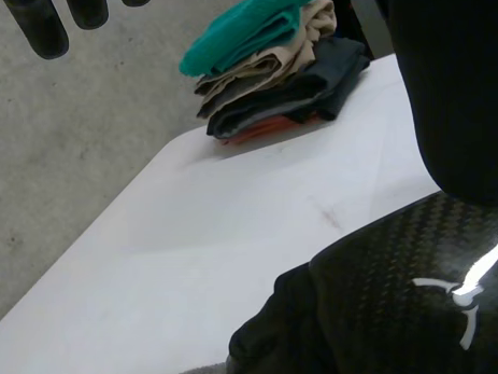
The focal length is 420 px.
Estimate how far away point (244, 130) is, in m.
0.676
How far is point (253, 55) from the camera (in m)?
0.583
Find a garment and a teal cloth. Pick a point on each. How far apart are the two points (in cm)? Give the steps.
Garment: pixel (275, 63), depth ~ 58.1 cm
Teal cloth: pixel (264, 22), depth ~ 55.0 cm
Difference in the image plane ~ 5.1 cm
Depth difference = 58.1 - 55.0 = 3.1 cm
Total distance = sqrt(difference in the image plane**2 + depth difference**2) = sqrt(5.1**2 + 3.1**2) = 6.0 cm
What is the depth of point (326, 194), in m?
0.446
